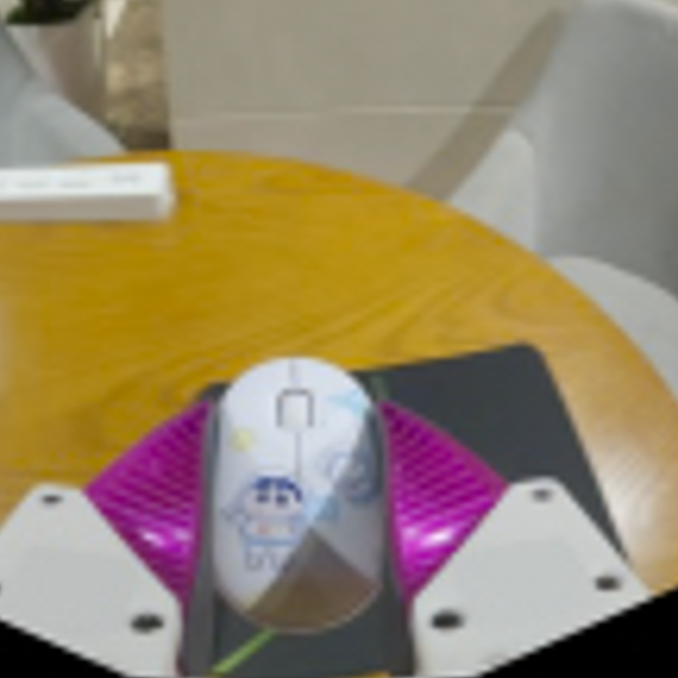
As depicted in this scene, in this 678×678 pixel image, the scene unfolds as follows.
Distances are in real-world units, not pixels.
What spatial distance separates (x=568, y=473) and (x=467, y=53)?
2.655 feet

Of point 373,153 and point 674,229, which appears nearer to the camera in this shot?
point 674,229

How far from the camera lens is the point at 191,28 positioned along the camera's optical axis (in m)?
0.742

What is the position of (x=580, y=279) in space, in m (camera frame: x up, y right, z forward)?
(0.085, 0.426, 0.903)

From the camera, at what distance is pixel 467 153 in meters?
1.057

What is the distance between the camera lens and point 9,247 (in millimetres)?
413

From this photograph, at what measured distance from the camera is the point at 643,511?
31.3 cm

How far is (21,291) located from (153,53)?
97.14 inches

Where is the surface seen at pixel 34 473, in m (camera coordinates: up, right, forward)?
(-0.096, -0.185, 0.302)

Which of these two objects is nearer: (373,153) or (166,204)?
(166,204)

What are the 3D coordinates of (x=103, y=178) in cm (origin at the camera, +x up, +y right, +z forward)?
(13.3, -20.6, 43.5)

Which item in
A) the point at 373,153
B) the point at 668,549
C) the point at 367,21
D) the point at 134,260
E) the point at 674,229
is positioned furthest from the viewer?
the point at 373,153

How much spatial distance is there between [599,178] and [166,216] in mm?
752

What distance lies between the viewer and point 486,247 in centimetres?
46.1

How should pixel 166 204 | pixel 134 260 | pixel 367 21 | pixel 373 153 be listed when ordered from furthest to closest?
pixel 373 153, pixel 367 21, pixel 166 204, pixel 134 260

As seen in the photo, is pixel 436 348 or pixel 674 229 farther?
pixel 674 229

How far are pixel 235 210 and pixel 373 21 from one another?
1.772ft

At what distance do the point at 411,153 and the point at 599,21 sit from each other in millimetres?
452

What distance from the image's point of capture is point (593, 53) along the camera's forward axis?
2.460ft

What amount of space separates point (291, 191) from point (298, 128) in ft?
1.669

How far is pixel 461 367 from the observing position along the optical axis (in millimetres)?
381

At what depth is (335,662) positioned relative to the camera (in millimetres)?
257

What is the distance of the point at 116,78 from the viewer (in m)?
2.163
